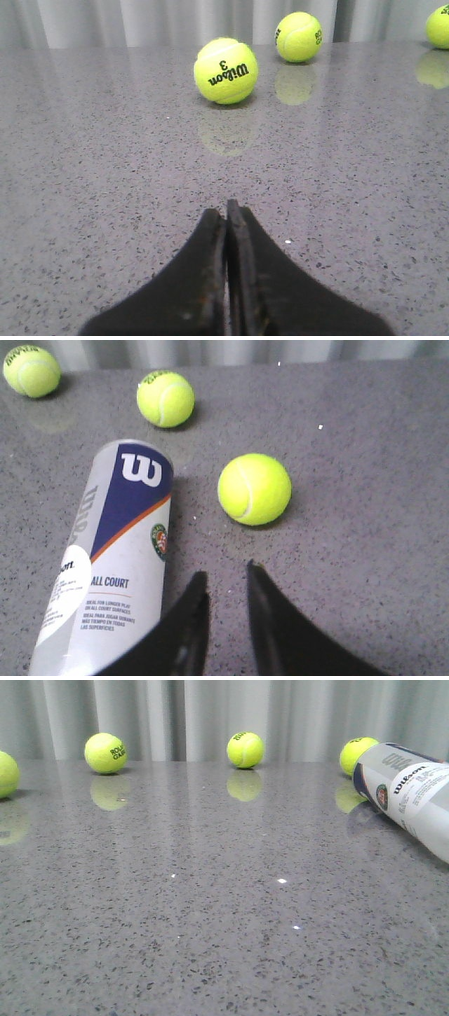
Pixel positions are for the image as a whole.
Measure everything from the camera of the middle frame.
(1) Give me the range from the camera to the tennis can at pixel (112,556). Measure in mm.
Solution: It's about 219 millimeters away.
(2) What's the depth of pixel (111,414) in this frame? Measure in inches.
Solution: Looks like 17.2 inches.
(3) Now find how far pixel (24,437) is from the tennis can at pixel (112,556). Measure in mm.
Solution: 279 millimeters
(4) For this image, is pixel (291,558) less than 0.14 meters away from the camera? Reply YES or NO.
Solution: NO.
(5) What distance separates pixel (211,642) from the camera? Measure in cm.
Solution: It's roughly 25.0 centimeters from the lens.
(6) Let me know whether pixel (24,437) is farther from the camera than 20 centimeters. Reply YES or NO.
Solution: YES.
